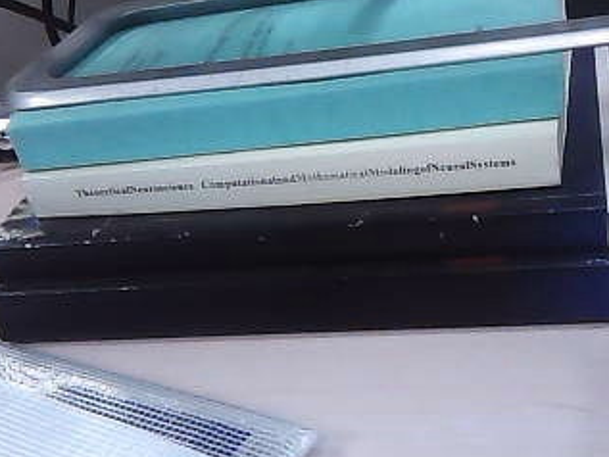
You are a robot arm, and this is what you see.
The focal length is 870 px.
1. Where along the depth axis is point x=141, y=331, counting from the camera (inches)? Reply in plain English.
Approximately 16.3 in.
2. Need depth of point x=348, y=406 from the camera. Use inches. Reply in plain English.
Maybe 13.4 in.
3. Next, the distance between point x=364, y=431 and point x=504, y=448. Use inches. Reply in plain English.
It's about 2.1 in.
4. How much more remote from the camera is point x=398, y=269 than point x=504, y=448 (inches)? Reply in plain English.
Around 2.7 in deeper.
